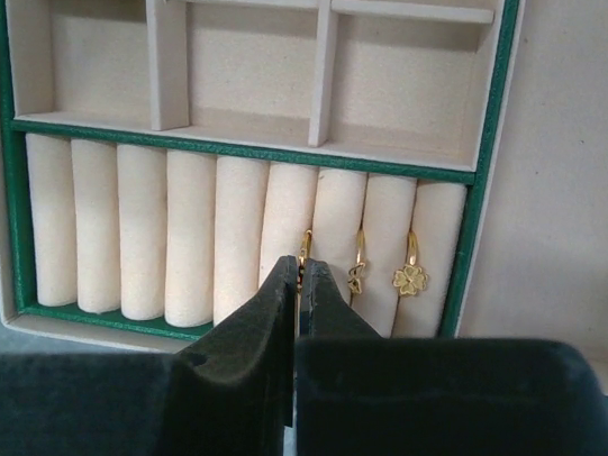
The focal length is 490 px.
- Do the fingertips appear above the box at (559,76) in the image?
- Nope.
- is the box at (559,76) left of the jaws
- nope
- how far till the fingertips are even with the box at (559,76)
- The approach depth from the fingertips to the box at (559,76) is about 44mm.
